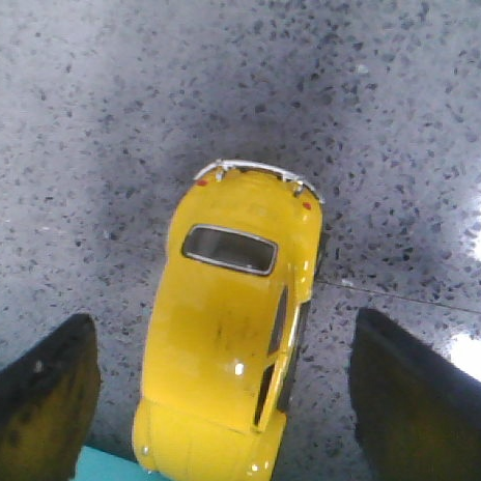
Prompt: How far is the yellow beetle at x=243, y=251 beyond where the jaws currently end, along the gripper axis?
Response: 1.0 inches.

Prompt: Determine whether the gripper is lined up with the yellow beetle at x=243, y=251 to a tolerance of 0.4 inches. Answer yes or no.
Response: No.

